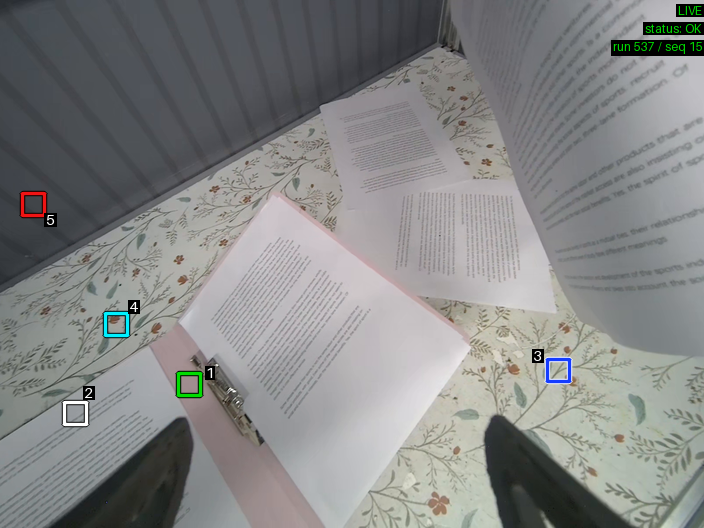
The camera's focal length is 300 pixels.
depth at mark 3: 13 inches
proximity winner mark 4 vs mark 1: Mark 1
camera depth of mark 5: 18 inches
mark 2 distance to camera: 13 inches
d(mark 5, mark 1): 16 inches
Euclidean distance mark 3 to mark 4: 23 inches
